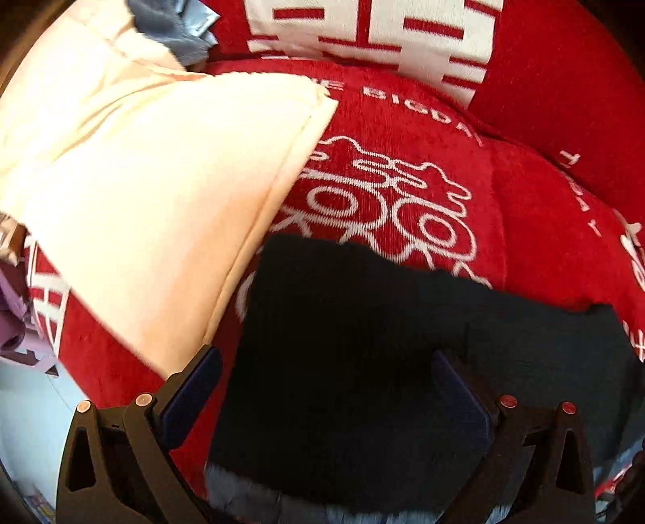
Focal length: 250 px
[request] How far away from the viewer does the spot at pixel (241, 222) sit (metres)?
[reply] 0.155 m
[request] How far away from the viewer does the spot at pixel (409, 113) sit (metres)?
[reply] 0.231 m
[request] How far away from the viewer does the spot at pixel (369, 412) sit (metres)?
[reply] 0.104 m
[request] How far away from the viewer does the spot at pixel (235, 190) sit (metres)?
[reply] 0.162 m
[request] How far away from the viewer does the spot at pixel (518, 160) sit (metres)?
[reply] 0.246 m
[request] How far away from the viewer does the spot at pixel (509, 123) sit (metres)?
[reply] 0.241 m
